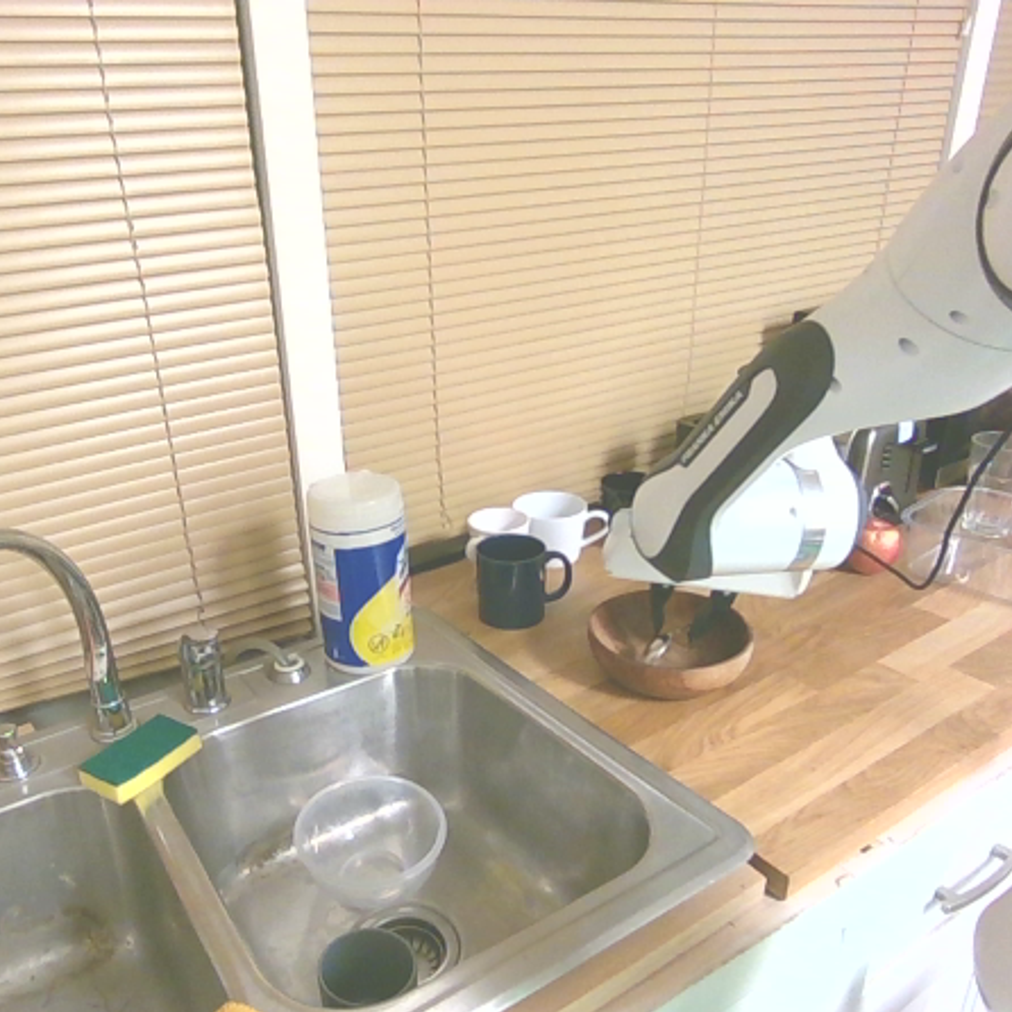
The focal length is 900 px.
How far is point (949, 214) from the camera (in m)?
0.464
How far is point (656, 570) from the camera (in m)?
0.722
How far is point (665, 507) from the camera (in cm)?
69.2
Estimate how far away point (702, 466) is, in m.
0.651
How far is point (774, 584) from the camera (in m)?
0.889
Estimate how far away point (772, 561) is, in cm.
70.3
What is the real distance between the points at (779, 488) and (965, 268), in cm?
25.0
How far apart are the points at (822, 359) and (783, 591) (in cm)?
40.2
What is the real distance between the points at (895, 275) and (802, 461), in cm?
22.2
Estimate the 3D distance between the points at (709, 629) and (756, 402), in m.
0.424
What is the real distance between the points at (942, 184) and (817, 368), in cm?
11.6
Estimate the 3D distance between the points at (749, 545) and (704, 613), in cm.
28.0
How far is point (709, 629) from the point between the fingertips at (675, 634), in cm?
4.1
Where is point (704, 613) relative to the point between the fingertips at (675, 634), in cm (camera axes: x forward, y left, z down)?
-3.5, -2.0, -2.5
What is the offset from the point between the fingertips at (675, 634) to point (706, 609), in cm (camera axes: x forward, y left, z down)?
-4.2, -2.0, -3.0
